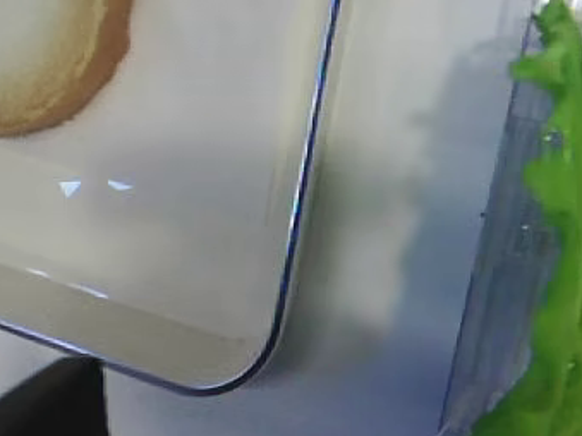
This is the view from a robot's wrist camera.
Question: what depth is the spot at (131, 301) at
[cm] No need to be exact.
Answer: That's 28 cm.

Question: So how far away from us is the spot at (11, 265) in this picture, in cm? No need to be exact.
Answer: The spot at (11, 265) sits about 31 cm away.

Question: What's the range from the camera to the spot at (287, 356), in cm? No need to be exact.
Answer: That's 26 cm.

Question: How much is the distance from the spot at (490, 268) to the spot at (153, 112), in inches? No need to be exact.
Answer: Looks like 5 in.

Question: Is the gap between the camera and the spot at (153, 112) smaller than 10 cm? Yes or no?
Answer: No.

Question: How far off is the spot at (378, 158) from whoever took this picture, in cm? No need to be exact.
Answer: The camera is 24 cm from the spot at (378, 158).

